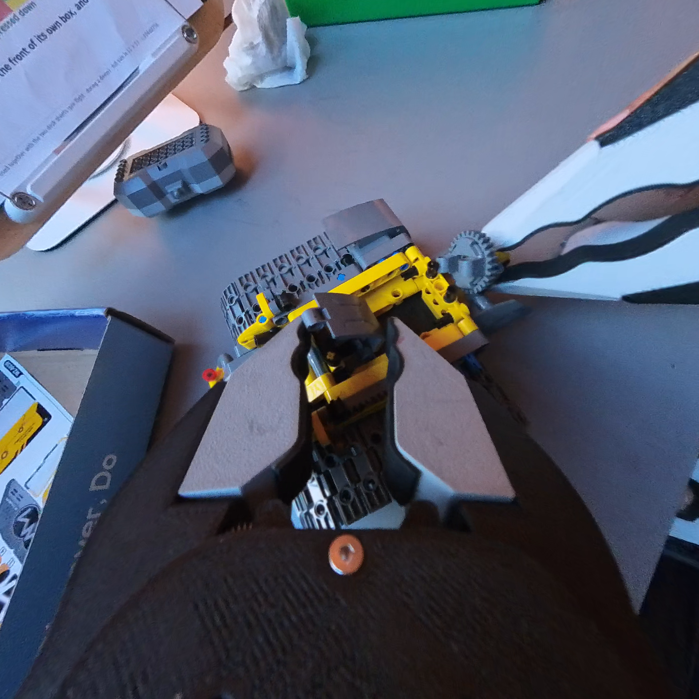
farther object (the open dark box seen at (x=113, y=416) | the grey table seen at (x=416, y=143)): the grey table
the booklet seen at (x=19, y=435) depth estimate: 0.228 metres
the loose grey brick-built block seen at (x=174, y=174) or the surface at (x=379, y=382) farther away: the loose grey brick-built block seen at (x=174, y=174)
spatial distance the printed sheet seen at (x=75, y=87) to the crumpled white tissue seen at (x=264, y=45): 0.176 metres
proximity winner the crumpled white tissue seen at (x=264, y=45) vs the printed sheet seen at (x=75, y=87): the printed sheet
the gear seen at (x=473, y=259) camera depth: 0.139 metres
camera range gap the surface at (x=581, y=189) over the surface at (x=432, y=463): 0.047 metres
